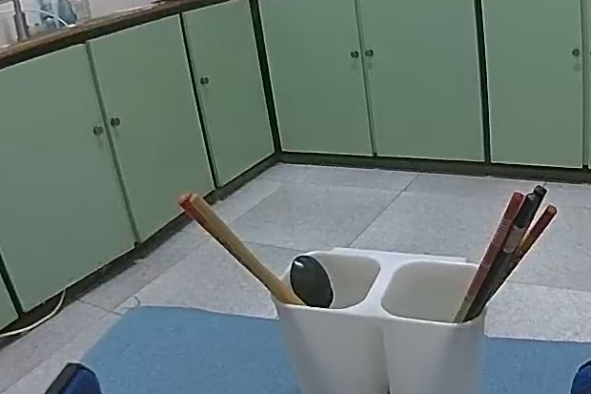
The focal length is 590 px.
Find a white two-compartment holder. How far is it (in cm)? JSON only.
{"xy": [385, 333], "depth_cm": 38.4}
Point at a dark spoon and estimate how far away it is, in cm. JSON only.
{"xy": [312, 281], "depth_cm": 44.9}
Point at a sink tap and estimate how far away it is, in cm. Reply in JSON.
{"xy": [20, 23], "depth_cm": 180.0}
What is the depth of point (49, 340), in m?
1.485
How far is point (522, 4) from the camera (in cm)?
183.2
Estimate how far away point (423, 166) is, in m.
2.296
